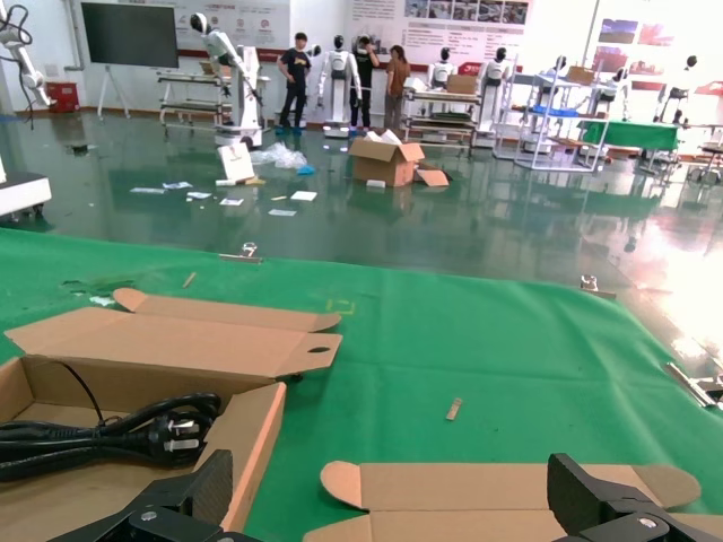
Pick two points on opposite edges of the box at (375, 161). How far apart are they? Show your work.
Physical span ≈ 56.5 cm
Endpoints: (354, 160), (414, 165)
Span in pixels = sqrt((414 - 354)^2 + (165 - 160)^2) = 60 px
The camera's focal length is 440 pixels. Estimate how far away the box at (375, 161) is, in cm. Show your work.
Distance = focal length * physical span / span in pixels = 440 * 56.5 / 60 = 414.3 cm
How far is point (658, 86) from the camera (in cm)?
504.9
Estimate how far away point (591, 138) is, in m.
4.754
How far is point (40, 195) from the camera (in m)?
2.675
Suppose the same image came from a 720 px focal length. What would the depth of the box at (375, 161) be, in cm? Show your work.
Distance = focal length * physical span / span in pixels = 720 * 56.5 / 60 = 678.0 cm
